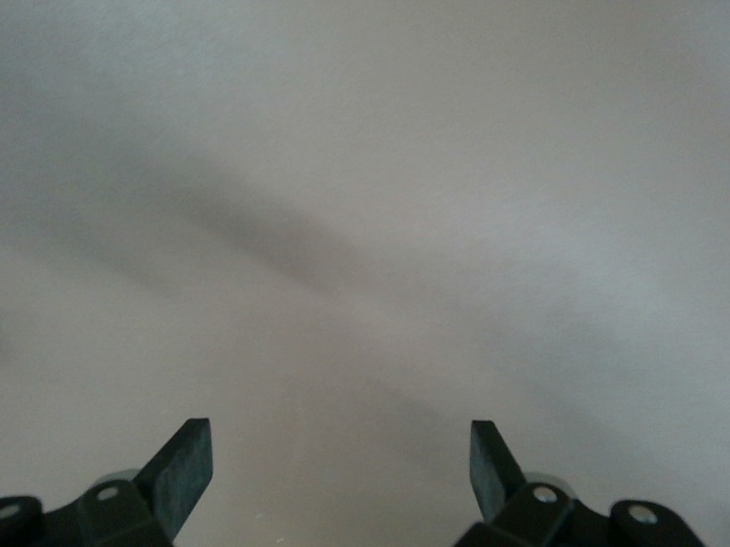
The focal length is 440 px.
### Quick check: how far is the spot at pixel [462, 362] from the spot at pixel [475, 248] (mm)?
76 mm

### how much deeper in the frame is the spot at pixel [462, 362] than the spot at pixel [257, 160]
(in mm)
39 mm

### Tell me the distance from the camera to the spot at pixel [663, 310]. (in mm)
286 mm

### Checking: how far is the spot at pixel [297, 245] from the spot at pixel [257, 160] (mm)?
54 mm

### How far back from the lens is the spot at pixel [475, 248] (mm)?
270 mm

